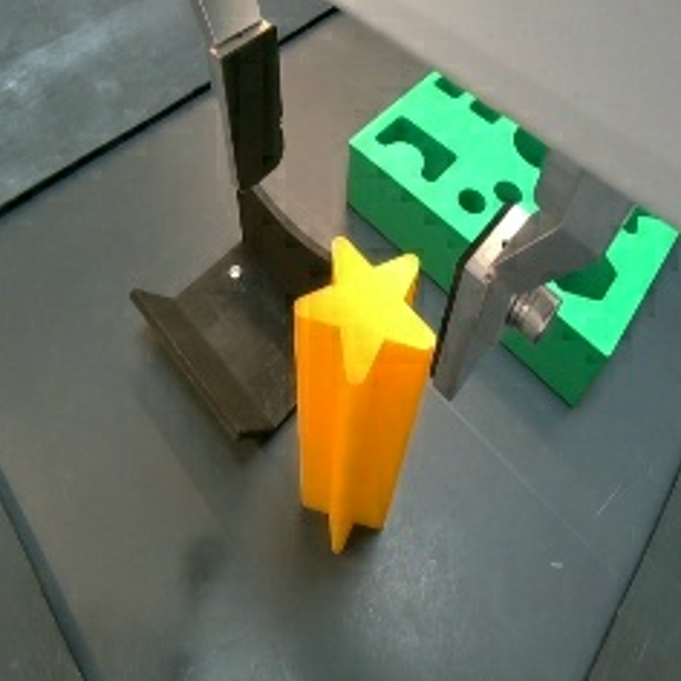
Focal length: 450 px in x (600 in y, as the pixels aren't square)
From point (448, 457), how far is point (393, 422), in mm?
129 mm.
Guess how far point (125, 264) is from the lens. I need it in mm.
368 mm.
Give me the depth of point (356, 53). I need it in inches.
20.8 in.
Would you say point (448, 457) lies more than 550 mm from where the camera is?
No.
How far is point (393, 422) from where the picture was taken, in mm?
192 mm.
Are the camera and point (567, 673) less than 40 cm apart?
Yes.
